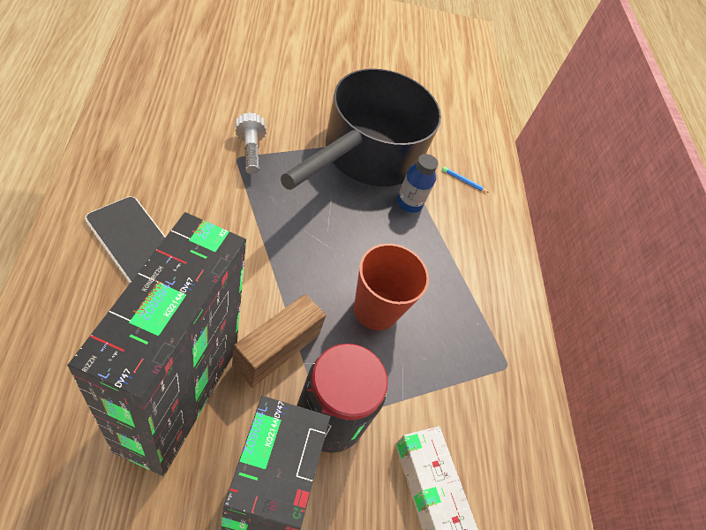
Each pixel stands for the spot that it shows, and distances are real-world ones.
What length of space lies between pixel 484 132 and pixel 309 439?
727mm

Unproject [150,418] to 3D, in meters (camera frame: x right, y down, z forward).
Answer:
(-0.161, 0.122, 0.444)

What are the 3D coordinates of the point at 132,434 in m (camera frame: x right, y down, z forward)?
(-0.195, 0.150, 0.495)

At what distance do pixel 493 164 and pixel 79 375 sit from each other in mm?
764

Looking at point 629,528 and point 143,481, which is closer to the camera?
point 143,481

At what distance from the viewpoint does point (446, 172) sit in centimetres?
93.9

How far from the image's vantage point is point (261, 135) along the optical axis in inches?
34.35

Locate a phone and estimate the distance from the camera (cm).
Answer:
[126,234], 73.5 cm

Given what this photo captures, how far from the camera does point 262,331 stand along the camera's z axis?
644mm

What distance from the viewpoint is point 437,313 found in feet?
2.55

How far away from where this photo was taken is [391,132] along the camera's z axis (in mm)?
960

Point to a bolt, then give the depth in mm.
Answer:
(250, 134), 846 mm

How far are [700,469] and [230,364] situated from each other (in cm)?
66.4

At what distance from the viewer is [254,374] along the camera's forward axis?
62.9cm

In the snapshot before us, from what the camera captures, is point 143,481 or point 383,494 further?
point 383,494

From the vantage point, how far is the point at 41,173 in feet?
5.55

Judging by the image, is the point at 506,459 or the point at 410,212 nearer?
the point at 506,459

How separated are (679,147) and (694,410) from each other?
41.5 centimetres

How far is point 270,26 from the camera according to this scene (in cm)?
106.1
